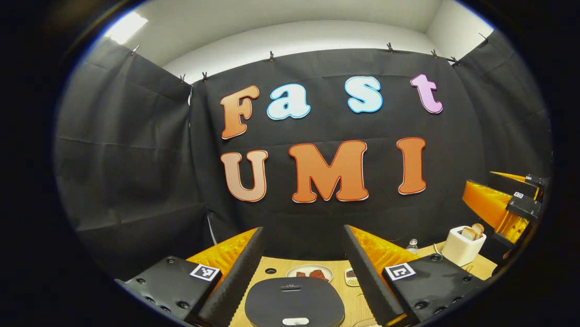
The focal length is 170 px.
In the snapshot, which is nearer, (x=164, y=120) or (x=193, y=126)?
(x=164, y=120)

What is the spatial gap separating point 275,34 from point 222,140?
1.069m

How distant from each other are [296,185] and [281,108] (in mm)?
461

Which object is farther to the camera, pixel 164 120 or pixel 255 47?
pixel 255 47

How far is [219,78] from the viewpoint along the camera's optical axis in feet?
3.321

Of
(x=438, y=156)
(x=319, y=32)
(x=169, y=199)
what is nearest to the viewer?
(x=438, y=156)

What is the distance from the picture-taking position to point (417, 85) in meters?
0.606

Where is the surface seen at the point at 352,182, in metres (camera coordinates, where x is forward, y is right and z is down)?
(0.715, 0.285, 0.101)

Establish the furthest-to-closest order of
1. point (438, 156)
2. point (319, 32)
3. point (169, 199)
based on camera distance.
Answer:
1. point (319, 32)
2. point (169, 199)
3. point (438, 156)

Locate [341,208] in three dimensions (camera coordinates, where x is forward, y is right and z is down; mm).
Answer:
(737, 240, 246)

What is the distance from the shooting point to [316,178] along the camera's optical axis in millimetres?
774

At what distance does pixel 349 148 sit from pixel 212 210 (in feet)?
3.263

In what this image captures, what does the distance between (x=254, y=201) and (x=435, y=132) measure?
1064 millimetres

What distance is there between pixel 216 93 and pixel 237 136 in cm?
44.0

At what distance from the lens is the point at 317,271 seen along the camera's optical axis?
1.976ft

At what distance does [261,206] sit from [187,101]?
1.019m

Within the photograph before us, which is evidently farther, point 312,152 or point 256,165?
point 256,165

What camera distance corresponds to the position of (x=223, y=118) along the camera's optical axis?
0.988 metres

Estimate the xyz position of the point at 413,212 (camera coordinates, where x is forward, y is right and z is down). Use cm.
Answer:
(61.0, 59.2, 27.9)

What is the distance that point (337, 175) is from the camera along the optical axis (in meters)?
0.739

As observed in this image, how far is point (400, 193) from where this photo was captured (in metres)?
0.641

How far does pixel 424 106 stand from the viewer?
598 mm

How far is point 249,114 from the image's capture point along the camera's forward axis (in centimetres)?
91.6
